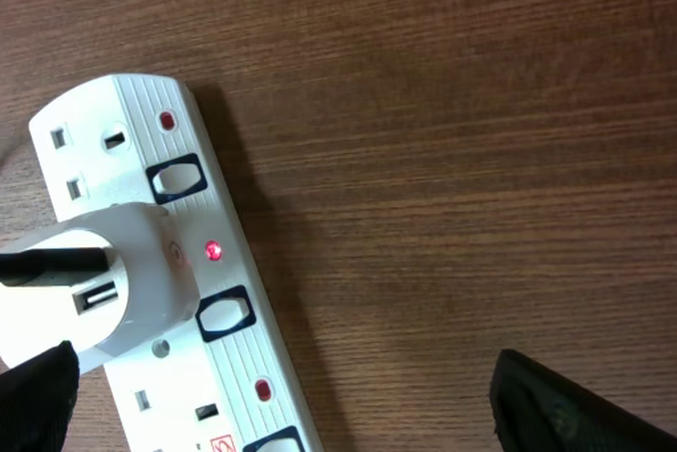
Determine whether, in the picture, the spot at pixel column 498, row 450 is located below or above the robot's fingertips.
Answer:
below
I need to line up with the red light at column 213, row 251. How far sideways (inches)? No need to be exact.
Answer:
1 in to the left
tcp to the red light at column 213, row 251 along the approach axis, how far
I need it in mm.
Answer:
72 mm
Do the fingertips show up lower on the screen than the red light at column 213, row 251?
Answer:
yes
